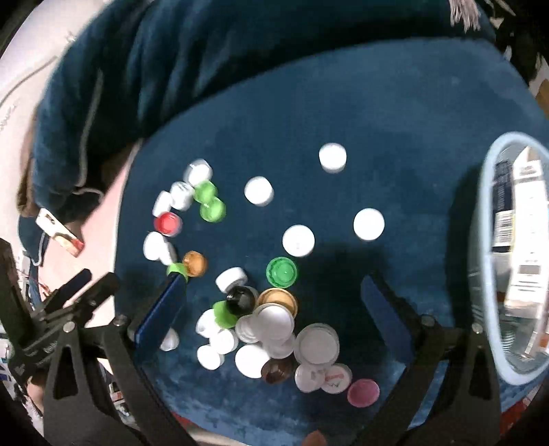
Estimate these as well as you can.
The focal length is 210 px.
Q: What's the depth of the green cap near x=281, y=272 in this frame? Answer in a sentence.
A: The distance from the camera to the green cap near x=281, y=272 is 19.6 cm.
Q: Compute the depth of the surface at x=235, y=70 in camera coordinates. Answer in a sentence.
A: Relative to the camera, the surface at x=235, y=70 sits at a depth of 29.2 cm.
Q: How far is the surface at x=379, y=203 from where the picture was taken? Answer in a sentence.
A: Seen from the camera, the surface at x=379, y=203 lies at a depth of 19.9 cm.
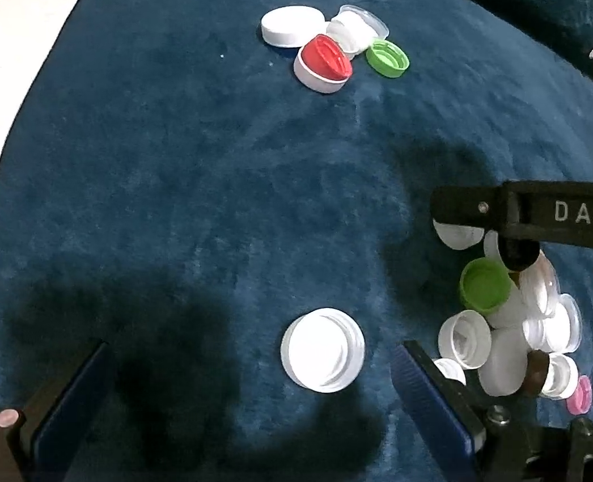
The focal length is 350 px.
Q: What's the depth of the white cap near x=322, y=349 in this frame? Answer in a sentence.
A: The distance from the camera to the white cap near x=322, y=349 is 13.7 cm.
Q: Compute the depth of the dark blue velvet cloth near x=202, y=209 in camera coordinates. Answer in a sentence.
A: Relative to the camera, the dark blue velvet cloth near x=202, y=209 sits at a depth of 14.7 cm.
Q: How far is the surface at x=204, y=195 from where the picture was taken? Answer in a sentence.
A: Seen from the camera, the surface at x=204, y=195 lies at a depth of 15.0 cm.
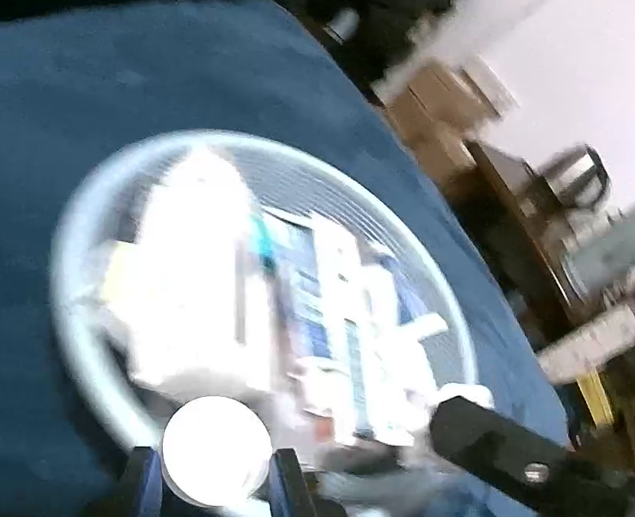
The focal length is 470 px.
Q: What's the depth of the plain white cap near x=216, y=450 in this frame? Answer in a sentence.
A: The distance from the camera to the plain white cap near x=216, y=450 is 11.5 cm.
Q: Compute the depth of the surface at x=122, y=335 in camera coordinates. Answer in a sentence.
A: Relative to the camera, the surface at x=122, y=335 sits at a depth of 19.0 cm.
Q: How far is the pale round basket near x=98, y=202 from where the picture was taken? Answer in a sentence.
A: Seen from the camera, the pale round basket near x=98, y=202 lies at a depth of 23.6 cm.
